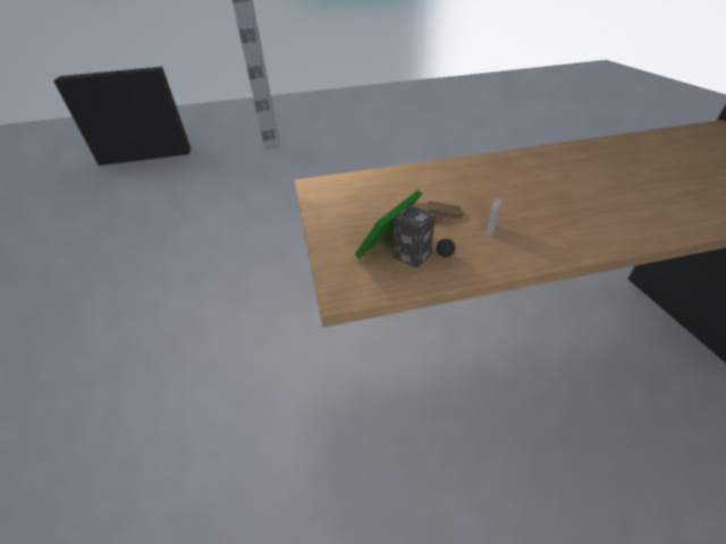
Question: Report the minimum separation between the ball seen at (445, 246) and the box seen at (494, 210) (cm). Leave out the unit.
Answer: 11.2

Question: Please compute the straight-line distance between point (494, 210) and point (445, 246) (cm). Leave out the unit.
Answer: 15.3

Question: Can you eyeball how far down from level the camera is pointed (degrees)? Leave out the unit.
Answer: 41

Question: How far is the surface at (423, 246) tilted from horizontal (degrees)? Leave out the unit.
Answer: 90

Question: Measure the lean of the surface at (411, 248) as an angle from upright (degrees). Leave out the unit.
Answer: 0

